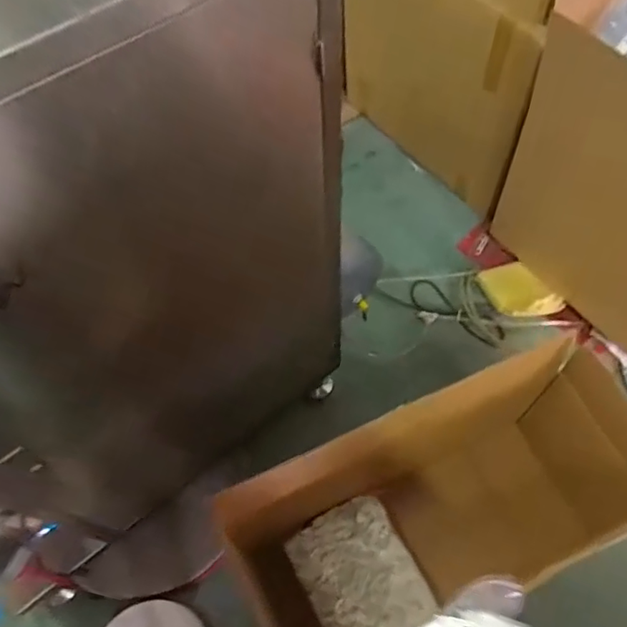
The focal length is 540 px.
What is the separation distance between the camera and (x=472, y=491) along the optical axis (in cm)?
112.7

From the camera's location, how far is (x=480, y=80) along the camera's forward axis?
4.438 feet

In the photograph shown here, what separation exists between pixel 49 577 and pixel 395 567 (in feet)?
2.237

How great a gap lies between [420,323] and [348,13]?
893 mm

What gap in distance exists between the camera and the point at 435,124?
164.4 centimetres

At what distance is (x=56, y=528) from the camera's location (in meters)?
1.037

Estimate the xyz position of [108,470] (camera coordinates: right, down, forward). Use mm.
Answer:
(-384, 303, 1040)

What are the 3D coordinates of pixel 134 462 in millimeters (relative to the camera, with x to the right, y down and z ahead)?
(-337, 290, 1047)

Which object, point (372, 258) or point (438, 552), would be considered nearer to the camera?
point (438, 552)

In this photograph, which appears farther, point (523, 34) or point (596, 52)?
point (523, 34)

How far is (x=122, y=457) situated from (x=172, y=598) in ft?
1.077

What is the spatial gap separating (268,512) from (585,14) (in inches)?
41.33

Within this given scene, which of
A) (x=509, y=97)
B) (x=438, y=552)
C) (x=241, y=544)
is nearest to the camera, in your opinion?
(x=241, y=544)

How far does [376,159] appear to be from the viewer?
5.497ft

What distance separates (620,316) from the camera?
130.5 cm

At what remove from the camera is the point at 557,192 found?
4.077ft

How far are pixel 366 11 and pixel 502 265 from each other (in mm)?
792

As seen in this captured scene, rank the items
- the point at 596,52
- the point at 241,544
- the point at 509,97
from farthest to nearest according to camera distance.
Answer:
the point at 509,97, the point at 596,52, the point at 241,544

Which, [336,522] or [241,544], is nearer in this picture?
[241,544]

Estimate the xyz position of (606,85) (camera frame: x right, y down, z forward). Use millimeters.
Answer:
(544, -414, 1012)

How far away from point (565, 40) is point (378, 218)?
0.753 m

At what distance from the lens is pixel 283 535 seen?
1.062 m

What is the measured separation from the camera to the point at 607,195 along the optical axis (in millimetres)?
1144
